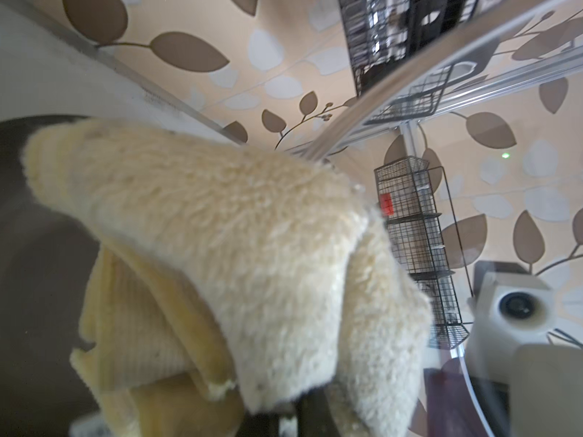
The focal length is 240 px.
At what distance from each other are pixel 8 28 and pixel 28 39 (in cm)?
1.5

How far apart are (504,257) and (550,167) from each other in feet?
0.694

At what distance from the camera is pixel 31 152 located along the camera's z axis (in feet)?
0.210

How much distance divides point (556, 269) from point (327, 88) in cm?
61.4

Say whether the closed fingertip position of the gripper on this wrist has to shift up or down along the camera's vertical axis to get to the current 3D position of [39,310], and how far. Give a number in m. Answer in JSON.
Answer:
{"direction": "down", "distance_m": 0.033}

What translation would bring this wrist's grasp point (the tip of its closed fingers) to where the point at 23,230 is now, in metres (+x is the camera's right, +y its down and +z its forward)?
(-0.253, -0.039, 0.131)

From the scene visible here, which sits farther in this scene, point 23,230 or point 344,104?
point 344,104

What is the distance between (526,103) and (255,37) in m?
0.640

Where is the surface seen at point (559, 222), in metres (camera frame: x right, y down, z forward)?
(0.582, 0.008, 0.536)

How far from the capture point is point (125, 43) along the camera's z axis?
0.345 metres

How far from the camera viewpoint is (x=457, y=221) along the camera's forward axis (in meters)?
0.608

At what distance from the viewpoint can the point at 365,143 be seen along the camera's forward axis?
27.92 inches

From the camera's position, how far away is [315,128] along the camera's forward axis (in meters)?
0.671

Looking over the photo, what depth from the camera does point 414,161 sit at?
0.635m

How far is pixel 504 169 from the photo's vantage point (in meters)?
0.582

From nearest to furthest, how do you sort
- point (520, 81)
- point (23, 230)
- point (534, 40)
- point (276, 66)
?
point (23, 230) → point (276, 66) → point (534, 40) → point (520, 81)

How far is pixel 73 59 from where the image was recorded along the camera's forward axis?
0.979 feet

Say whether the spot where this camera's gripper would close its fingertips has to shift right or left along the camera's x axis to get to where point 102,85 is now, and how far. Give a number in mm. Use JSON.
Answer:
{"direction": "left", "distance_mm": 256}

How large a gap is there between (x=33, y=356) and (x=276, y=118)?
0.544 m

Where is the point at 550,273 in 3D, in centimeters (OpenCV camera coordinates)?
(56.1, 11.2, 53.6)

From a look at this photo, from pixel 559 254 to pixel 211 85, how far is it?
2.597 ft

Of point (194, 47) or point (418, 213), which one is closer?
point (194, 47)

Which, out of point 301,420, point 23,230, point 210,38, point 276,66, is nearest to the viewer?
point 301,420

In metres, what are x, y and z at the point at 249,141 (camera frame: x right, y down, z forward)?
(-0.115, -0.199, 0.667)

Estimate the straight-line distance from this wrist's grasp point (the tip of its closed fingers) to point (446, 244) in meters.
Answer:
0.639

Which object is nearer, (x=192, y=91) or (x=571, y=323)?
(x=192, y=91)

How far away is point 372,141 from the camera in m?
0.701
